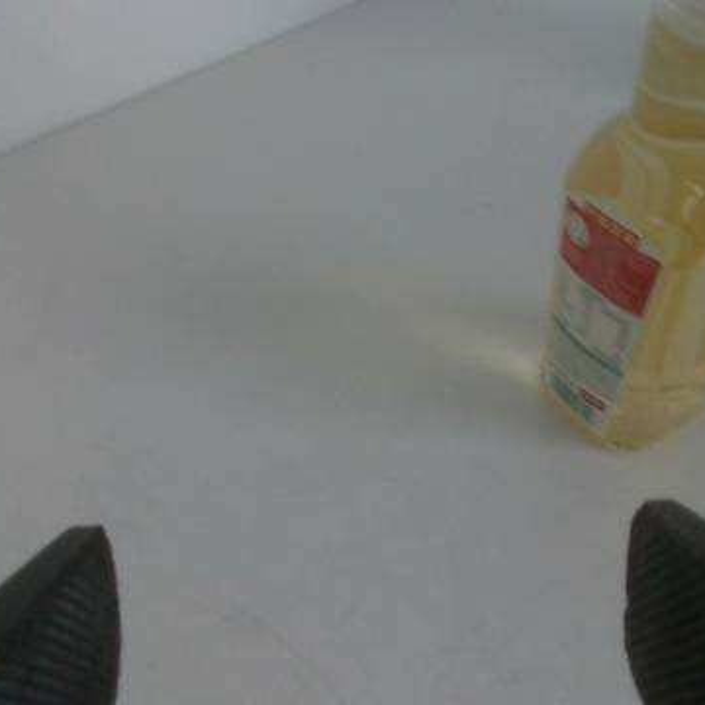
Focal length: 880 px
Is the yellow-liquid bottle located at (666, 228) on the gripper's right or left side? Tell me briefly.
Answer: Easy: right.
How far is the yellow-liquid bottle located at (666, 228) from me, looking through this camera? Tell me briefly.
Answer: Looks like 26.2 centimeters.
